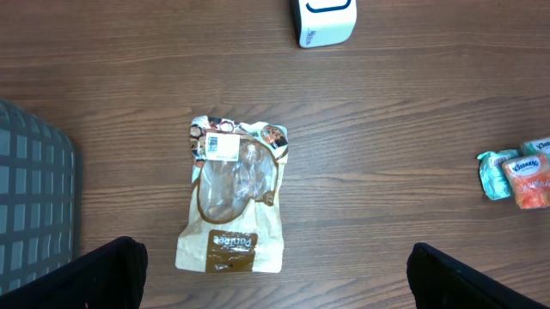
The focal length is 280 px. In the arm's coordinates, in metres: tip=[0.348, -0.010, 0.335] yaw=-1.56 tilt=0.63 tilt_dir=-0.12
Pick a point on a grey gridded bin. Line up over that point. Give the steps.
Grey gridded bin: pixel (40, 162)
Where the gripper would land: (255, 213)
Offset right in the picture ≈ -0.248 m
Offset up in the picture ≈ 0.059 m
Picture right, in the arm's axes = (cos(yaw), sin(yaw)) = (cos(-1.56), sin(-1.56)) = (0.011, -1.000)
Picture up, in the arm's axes = (-sin(yaw), cos(yaw)) = (1.000, 0.011)
Move = offset right * picture right + offset up * picture up = -0.248 * (0.011, -1.000) + 0.059 * (1.000, 0.011) = (0.056, 0.249) m
New position = tip + move = (0.348, -0.010) + (0.056, 0.249) = (0.404, 0.239) m
Distance to move = sqrt(0.056^2 + 0.249^2) = 0.255 m
Lined up before moving (within 0.02 m)? 0.255 >= 0.02, so no
